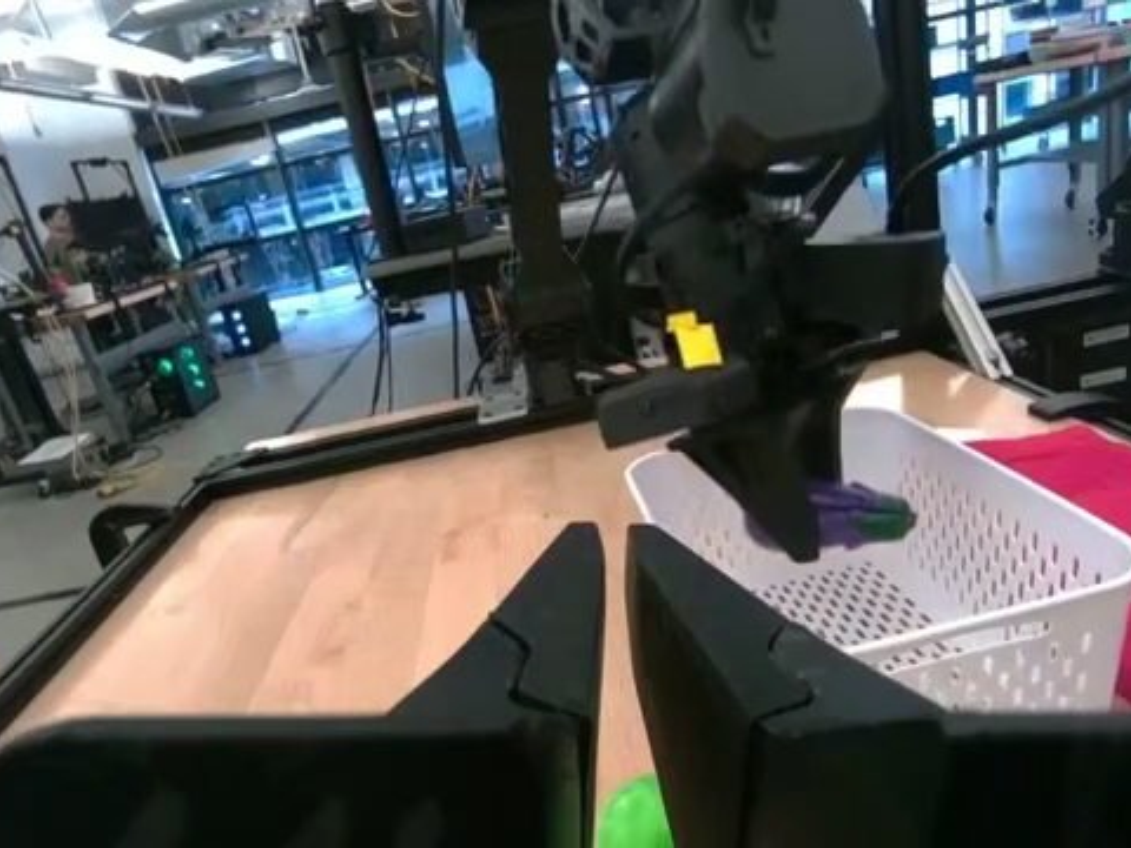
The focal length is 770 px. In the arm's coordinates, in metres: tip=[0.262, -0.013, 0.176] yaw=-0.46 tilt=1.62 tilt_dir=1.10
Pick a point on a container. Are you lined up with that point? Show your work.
Container: pixel (990, 554)
Spot straight below the gripper: below the picture
Gap right in the picture ≈ 0.160 m
Gap up in the picture ≈ 0.207 m
Picture right, in the arm's axes = (cos(yaw), sin(yaw)) = (cos(-0.46), sin(-0.46)) = (0.896, -0.444)
Picture up, in the arm's axes = (-sin(yaw), cos(yaw)) = (0.444, 0.896)
Move = gap right × picture right + gap up × picture up = 0.160 × (0.896, -0.444) + 0.207 × (0.444, 0.896) = (0.235, 0.114) m
Target = tip + move = (0.262, -0.013) + (0.235, 0.114) = (0.497, 0.101) m
Distance to move = √(0.235² + 0.114²) = 0.261 m
Lined up (within 0.02 m)? 0.261 ≥ 0.02, so no
